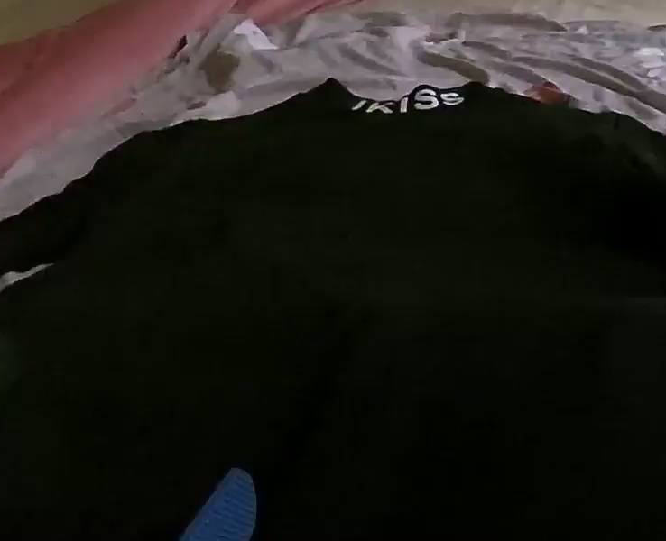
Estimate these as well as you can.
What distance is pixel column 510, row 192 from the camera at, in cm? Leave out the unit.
32.3

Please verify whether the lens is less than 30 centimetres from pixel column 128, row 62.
nope

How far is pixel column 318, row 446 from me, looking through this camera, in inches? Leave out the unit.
7.8

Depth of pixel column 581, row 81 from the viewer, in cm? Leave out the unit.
48.8

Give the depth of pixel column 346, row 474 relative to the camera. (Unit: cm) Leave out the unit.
18.7

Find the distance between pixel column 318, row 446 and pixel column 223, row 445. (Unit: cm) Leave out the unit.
4.2

